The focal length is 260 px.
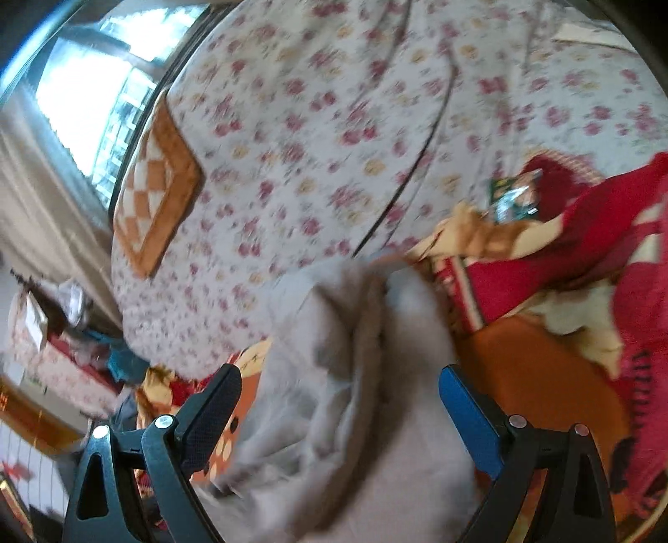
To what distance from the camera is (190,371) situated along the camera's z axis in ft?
2.211

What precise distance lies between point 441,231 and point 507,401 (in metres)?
0.198

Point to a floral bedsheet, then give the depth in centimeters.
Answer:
(334, 125), 30.6 centimeters

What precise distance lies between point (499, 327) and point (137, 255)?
0.745 meters

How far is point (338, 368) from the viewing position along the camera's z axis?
0.162 metres

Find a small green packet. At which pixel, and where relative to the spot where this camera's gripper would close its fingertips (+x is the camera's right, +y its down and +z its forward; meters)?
(514, 196), offset (0.183, -0.140, 0.078)

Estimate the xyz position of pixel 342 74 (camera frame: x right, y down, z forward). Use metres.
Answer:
(0.009, -0.313, 0.265)

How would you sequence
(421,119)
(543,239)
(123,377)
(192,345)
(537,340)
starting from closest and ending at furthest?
(537,340) < (543,239) < (421,119) < (192,345) < (123,377)

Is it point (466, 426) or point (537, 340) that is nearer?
point (466, 426)

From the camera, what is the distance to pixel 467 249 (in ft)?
0.755

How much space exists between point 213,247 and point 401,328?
40.8cm

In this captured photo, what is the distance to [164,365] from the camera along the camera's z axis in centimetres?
74.3

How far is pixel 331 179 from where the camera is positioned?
32.7cm

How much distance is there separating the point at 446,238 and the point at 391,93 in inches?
8.25

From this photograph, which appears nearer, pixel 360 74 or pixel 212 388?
pixel 212 388

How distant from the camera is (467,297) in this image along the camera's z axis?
21.2 centimetres

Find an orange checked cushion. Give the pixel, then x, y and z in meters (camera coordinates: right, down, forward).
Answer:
(155,196), at (-0.381, -0.208, 0.413)

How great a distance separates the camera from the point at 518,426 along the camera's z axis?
0.062 meters

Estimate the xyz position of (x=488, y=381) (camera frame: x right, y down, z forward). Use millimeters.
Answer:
(112, 63, 160)

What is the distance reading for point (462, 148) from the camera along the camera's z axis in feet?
0.807

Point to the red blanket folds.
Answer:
[585,251]
